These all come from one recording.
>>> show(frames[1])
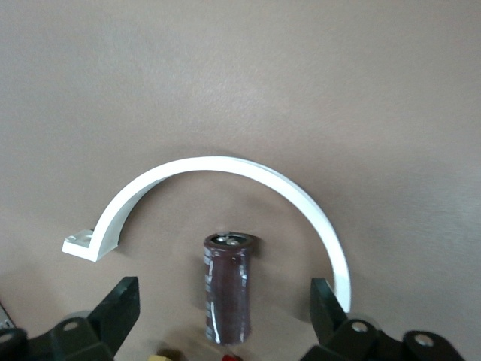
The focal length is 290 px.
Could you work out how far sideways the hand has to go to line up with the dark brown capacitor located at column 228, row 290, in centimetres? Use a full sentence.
The lateral move that lines the hand up with the dark brown capacitor located at column 228, row 290 is 0.2 centimetres right.

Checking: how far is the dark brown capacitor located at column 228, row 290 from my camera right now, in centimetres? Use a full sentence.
The dark brown capacitor located at column 228, row 290 is at a depth of 16.8 centimetres.

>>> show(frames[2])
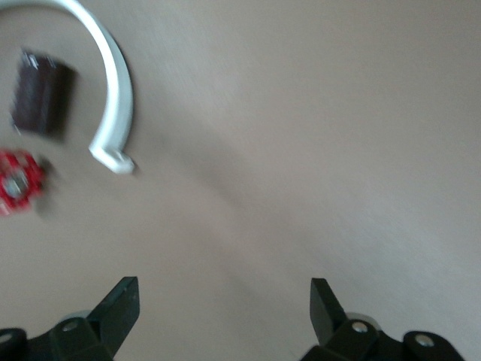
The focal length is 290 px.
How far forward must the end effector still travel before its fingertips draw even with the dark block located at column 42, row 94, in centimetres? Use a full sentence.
The fingertips would draw even with the dark block located at column 42, row 94 after a forward move of 7.1 centimetres.

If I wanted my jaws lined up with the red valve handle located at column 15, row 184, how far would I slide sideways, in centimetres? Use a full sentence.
The side offset from the fingertips to the red valve handle located at column 15, row 184 works out to 16.8 centimetres left.

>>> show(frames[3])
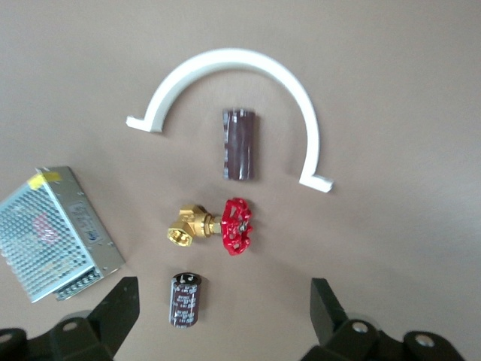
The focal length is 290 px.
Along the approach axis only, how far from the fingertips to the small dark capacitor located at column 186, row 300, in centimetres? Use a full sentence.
The along-axis distance from the fingertips to the small dark capacitor located at column 186, row 300 works out to 11.9 centimetres.

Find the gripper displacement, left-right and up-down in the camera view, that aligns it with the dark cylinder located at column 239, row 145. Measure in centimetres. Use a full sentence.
Depth aside, aligning with the dark cylinder located at column 239, row 145 needs a move of 0.7 centimetres right and 8.7 centimetres up.

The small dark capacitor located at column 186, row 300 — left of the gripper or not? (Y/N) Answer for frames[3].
Y

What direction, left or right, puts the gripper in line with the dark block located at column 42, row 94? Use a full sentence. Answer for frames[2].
With respect to the fingers, the dark block located at column 42, row 94 is located on the left.

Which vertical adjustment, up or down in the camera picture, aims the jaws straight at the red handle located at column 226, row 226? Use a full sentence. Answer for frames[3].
For pointing at the red handle located at column 226, row 226, the required shift in the wrist image is up.

